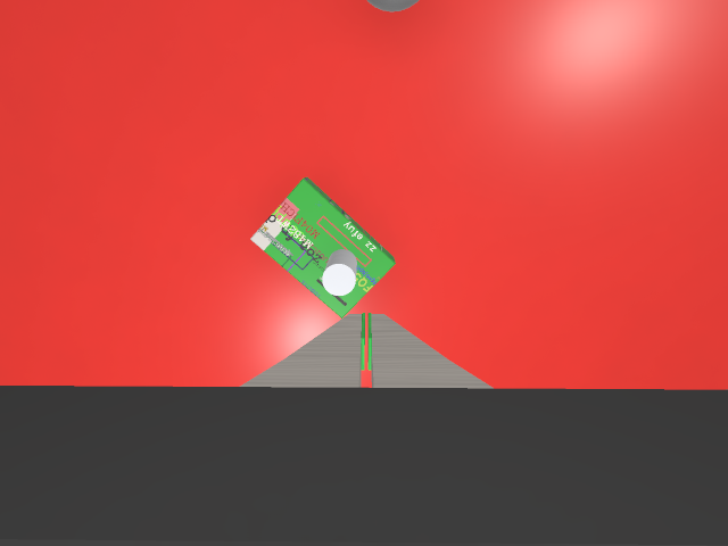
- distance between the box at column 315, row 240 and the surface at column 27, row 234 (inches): 9.8
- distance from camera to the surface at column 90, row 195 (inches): 13.7
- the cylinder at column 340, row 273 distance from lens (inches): 11.3
